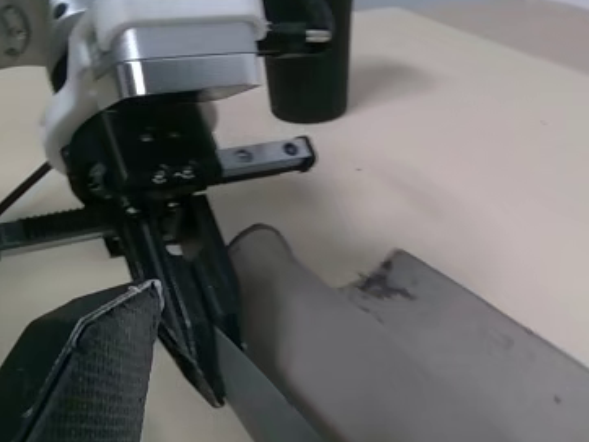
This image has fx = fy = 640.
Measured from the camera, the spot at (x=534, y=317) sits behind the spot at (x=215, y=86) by 0.076 metres.
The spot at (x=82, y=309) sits 0.081 metres from the camera.
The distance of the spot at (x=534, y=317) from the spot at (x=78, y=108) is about 0.201 metres.
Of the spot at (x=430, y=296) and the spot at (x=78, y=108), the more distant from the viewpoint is the spot at (x=430, y=296).
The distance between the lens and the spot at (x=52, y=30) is 0.253 metres.
